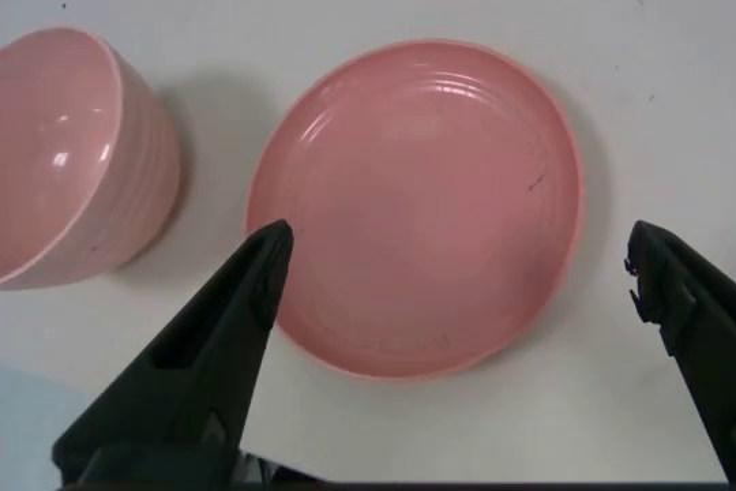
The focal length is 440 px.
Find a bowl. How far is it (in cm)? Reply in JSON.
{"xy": [89, 142], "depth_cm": 27.9}
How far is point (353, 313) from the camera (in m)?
0.22
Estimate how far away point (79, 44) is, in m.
0.23
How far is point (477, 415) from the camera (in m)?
0.19
